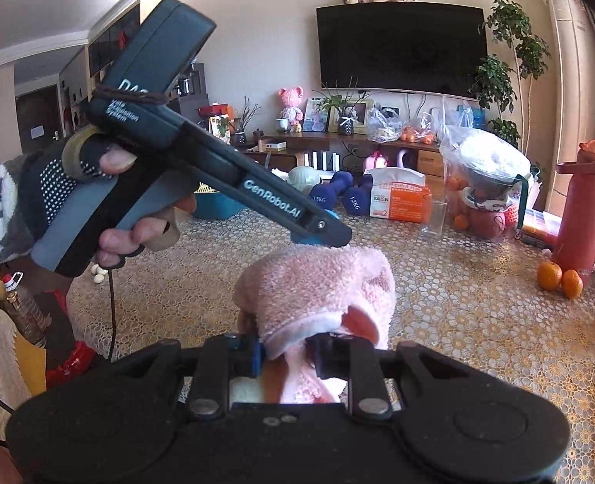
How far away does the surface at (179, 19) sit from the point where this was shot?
4 in.

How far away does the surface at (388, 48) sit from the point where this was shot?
61 in.

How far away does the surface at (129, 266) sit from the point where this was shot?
19 in.

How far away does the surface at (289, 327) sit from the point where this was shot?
4 in.

